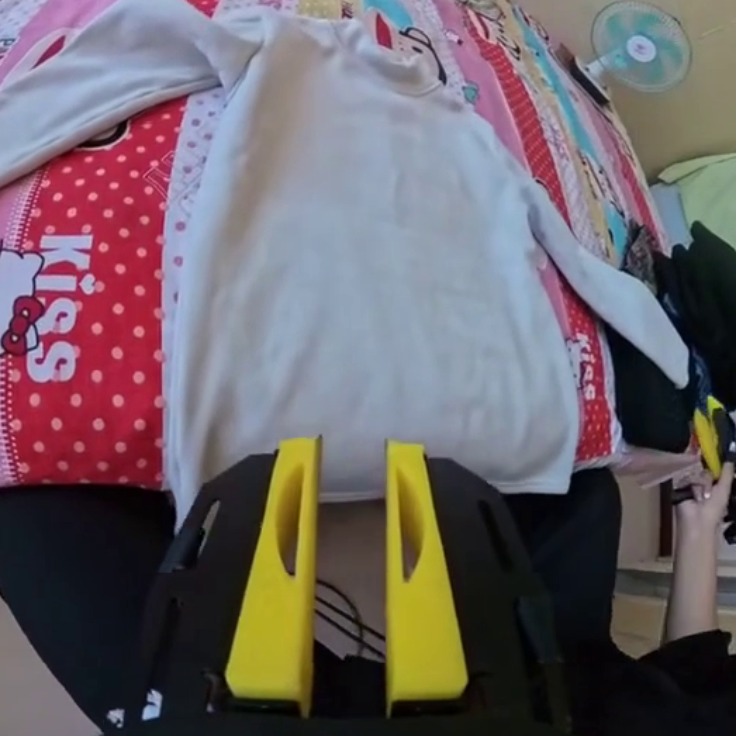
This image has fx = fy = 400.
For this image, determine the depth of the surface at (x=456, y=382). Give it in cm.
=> 38.0 cm
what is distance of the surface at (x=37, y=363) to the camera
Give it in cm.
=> 20.1 cm
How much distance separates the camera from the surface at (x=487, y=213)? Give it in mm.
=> 527 mm
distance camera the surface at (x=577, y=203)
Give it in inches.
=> 28.9 in
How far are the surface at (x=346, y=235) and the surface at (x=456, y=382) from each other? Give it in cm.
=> 17.1 cm
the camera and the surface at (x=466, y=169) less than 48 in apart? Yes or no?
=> yes
